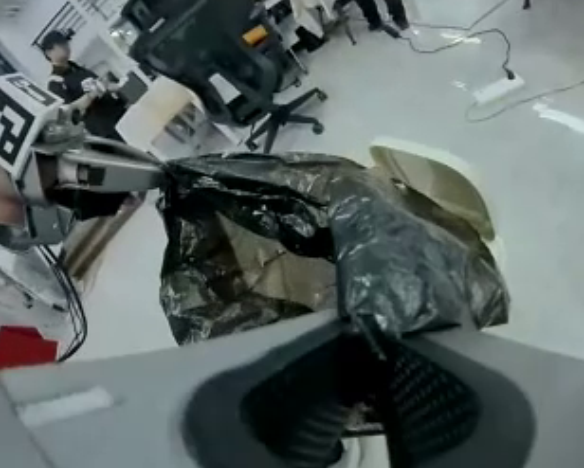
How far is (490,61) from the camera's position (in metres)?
1.027

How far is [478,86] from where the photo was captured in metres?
1.017

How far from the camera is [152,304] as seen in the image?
1956mm

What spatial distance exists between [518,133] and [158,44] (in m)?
1.581

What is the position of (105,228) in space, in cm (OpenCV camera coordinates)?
(-221.5, 0.6, 329.3)

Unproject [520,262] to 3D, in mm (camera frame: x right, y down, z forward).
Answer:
(639, 112, 665)

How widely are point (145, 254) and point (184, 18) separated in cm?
193.1

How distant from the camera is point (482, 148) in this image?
88.6 cm

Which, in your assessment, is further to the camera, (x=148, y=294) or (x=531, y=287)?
(x=148, y=294)

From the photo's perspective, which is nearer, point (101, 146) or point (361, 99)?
point (101, 146)

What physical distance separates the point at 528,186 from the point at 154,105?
2286mm

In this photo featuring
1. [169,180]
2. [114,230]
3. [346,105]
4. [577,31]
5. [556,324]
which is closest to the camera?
[169,180]

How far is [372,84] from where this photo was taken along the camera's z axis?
1.559 metres

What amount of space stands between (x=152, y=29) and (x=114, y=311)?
6.993 ft

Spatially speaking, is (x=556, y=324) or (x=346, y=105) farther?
(x=346, y=105)

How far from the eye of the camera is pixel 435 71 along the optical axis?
125.7 centimetres

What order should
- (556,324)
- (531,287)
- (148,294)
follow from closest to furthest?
(556,324)
(531,287)
(148,294)

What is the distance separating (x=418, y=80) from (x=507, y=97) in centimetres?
55.3

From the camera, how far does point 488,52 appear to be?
1060 millimetres

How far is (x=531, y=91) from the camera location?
0.813 meters

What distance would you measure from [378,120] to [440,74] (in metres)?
0.436

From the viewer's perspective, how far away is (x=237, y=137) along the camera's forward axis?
225.2cm

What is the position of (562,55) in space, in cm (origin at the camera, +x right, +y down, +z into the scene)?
(119.5, -76.5, 75.2)
